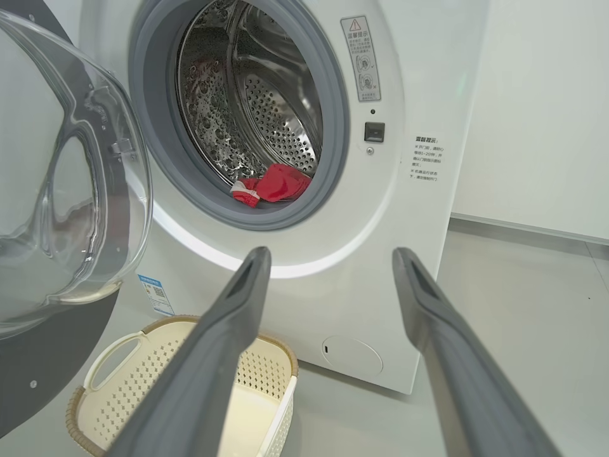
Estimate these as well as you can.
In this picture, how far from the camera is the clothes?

Maybe 19.3 in.

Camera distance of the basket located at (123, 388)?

18.6 in, roughly.

